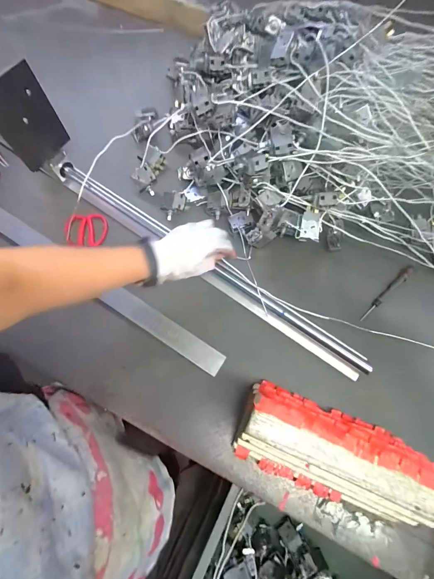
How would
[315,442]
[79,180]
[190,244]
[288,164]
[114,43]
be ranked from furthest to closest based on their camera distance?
[114,43] → [79,180] → [288,164] → [190,244] → [315,442]

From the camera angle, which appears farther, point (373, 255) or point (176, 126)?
point (176, 126)

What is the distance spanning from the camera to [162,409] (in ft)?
1.542

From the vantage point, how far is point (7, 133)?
0.480 m

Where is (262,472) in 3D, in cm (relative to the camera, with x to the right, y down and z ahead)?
(6.6, 26.6, 42.6)

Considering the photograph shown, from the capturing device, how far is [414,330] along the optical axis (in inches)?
19.45

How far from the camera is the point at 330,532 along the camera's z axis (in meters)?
0.409

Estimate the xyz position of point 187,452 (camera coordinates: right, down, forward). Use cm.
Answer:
(-4.4, 24.6, 44.3)

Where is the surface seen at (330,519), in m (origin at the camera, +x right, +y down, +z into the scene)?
(0.159, 0.322, 0.411)

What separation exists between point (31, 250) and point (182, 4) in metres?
0.781

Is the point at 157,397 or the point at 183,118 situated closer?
the point at 157,397

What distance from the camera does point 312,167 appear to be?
499 mm

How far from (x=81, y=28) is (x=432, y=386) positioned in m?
1.071

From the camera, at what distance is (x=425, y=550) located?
1.317 feet

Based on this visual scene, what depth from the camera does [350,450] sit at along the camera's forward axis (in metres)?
0.337

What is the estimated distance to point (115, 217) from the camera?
1.836 ft

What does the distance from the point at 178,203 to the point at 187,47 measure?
44.1 centimetres

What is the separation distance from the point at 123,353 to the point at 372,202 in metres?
0.526

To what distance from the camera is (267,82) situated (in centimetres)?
49.1

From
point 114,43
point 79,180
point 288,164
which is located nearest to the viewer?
point 288,164

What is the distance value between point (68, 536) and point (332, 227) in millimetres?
533

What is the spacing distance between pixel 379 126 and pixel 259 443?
53.4 cm

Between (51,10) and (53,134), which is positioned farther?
(51,10)
